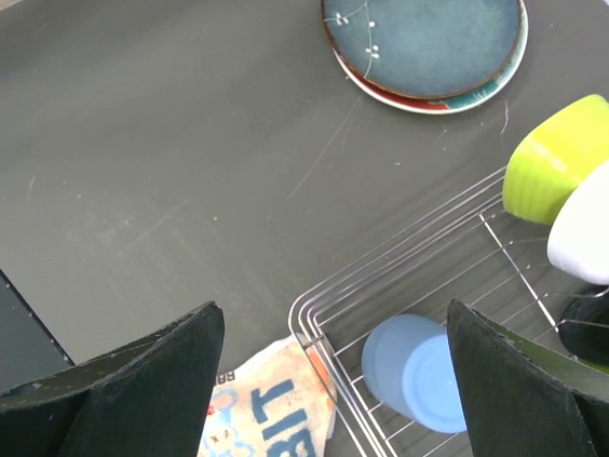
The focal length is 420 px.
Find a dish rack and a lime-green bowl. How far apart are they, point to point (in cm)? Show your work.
Dish rack: pixel (471, 253), depth ≈ 43.6 cm
Lime-green bowl: pixel (584, 134), depth ≈ 30.9 cm
Gap in the image plane ≈ 9.9 cm
Depth gap = 43.6 - 30.9 = 12.7 cm
Distance = √(gap in the image plane² + depth gap²) = √(9.9² + 12.7²) = 16.1 cm
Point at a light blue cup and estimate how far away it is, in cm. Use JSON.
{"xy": [406, 355], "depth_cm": 27.0}
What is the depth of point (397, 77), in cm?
43.5
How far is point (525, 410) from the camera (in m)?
0.09
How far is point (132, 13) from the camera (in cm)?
46.7
